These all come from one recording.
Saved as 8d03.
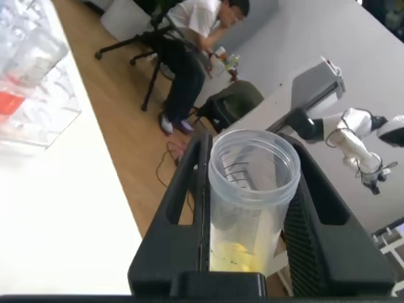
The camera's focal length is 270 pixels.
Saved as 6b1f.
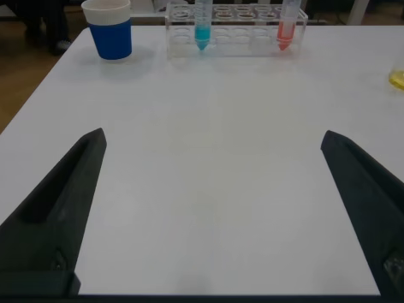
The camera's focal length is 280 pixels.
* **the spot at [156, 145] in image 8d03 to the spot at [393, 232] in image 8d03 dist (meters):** 1.66
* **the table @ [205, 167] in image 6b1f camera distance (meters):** 0.31
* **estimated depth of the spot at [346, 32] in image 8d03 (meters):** 2.90
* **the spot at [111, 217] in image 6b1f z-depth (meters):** 0.26
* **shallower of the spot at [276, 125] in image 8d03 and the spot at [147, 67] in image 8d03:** spot at [276, 125] in image 8d03
